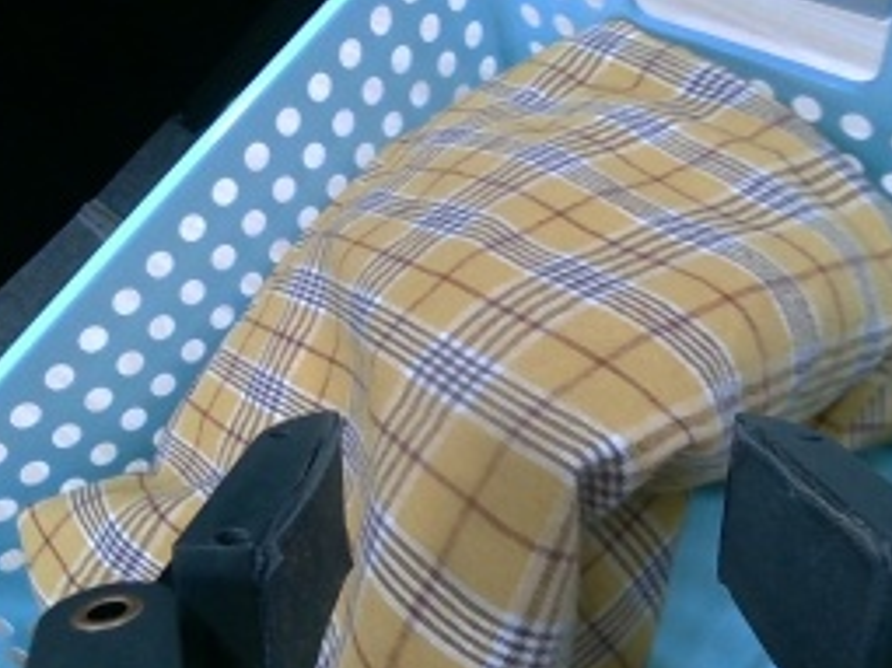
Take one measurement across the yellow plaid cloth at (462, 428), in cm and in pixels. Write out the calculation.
True size ≈ 14.7 cm
Edge pixels: (288, 256), (657, 620)
Size in the image = √((657 - 288)² + (620 - 256)²) = 518 px
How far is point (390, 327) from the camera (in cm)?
15.4
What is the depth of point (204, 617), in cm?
7.0
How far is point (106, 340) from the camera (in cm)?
23.4
